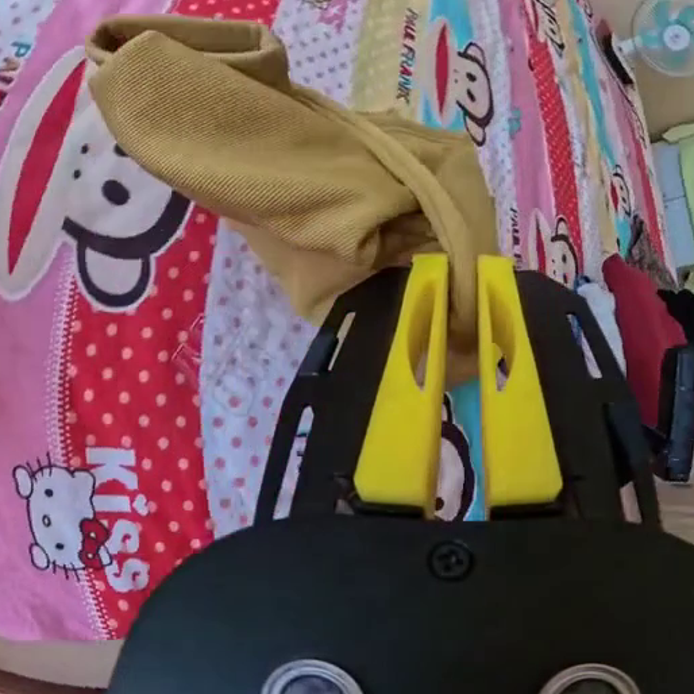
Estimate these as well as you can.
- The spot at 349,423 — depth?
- About 8.0 cm.
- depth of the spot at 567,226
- About 57.6 cm.
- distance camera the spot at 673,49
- About 66.9 cm.
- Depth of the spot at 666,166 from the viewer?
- About 143.5 cm.
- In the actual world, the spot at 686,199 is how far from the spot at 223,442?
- About 233.8 cm.
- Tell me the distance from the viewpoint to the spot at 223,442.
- About 28.1 cm.
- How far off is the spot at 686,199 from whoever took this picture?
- About 136.8 cm.
